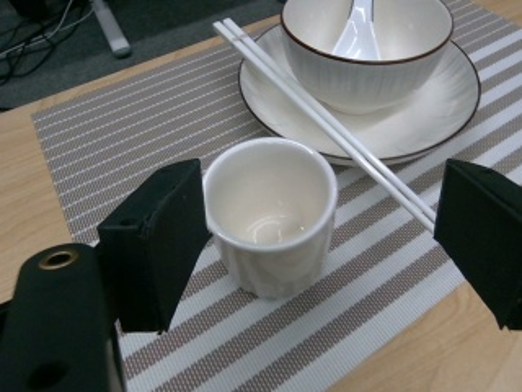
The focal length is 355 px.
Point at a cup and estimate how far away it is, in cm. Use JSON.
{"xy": [269, 215], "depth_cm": 23.0}
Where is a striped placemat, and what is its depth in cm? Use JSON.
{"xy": [483, 139], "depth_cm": 27.3}
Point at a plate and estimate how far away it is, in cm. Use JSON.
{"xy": [434, 105], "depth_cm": 27.8}
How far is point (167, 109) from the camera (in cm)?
29.6
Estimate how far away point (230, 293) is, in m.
0.206
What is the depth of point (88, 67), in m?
1.424
